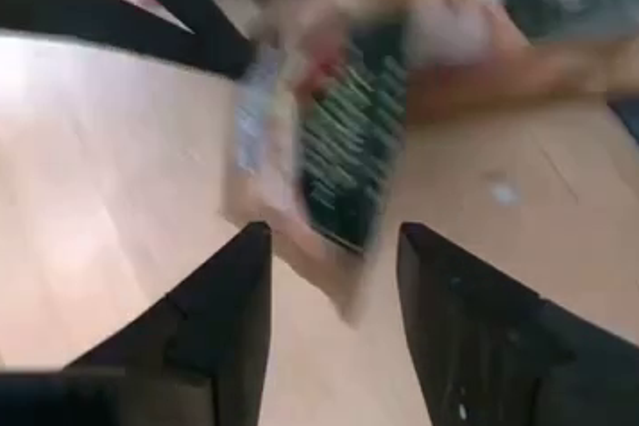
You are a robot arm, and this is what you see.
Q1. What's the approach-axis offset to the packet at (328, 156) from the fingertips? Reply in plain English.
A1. To be level with the packet at (328, 156), the gripper must still advance 1.7 cm.

